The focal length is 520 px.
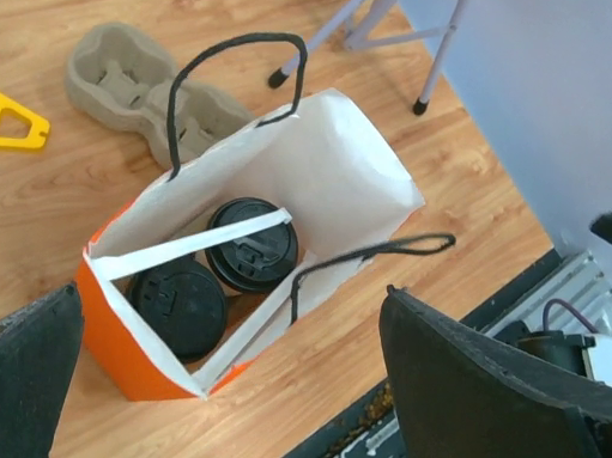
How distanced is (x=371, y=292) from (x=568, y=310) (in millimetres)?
342

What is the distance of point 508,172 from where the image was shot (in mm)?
868

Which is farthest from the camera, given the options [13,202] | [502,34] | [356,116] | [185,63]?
[502,34]

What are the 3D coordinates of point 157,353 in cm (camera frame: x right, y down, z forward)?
(-8.1, 6.8, 27.3)

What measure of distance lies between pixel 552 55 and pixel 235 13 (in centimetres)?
46.2

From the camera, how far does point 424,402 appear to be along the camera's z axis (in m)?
0.119

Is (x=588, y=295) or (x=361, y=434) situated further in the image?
(x=588, y=295)

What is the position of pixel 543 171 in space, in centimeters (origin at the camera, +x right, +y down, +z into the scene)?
(37.5, -9.2, 88.6)

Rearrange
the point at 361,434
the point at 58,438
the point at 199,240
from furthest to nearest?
the point at 361,434 > the point at 58,438 > the point at 199,240

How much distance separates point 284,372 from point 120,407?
0.183m

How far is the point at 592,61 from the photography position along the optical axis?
0.766 meters

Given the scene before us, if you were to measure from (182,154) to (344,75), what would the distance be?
33.5cm

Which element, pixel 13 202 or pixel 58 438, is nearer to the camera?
pixel 58 438

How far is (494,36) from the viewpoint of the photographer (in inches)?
33.50

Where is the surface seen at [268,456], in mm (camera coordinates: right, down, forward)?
(-40, 240, 541)

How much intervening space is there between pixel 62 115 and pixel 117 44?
3.96 inches

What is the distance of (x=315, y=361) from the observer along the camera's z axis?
602mm

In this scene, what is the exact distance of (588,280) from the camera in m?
0.870

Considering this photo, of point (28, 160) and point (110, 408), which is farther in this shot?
point (28, 160)

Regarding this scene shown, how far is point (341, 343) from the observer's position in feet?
2.051

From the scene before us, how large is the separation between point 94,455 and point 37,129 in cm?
33.8

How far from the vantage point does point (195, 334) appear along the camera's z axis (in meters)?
0.409

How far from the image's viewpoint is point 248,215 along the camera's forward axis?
469mm
